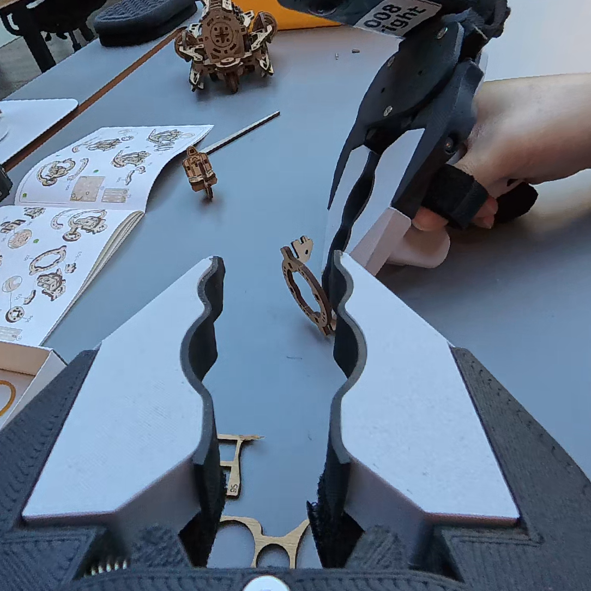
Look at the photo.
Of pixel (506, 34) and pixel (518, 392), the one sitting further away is pixel (506, 34).
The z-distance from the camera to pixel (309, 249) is 22.6cm.
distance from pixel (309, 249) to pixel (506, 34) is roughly 43.8cm
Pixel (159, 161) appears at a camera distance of 38.0cm.
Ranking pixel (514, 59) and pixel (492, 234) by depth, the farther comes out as pixel (514, 59).
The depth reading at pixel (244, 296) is 27.2cm.
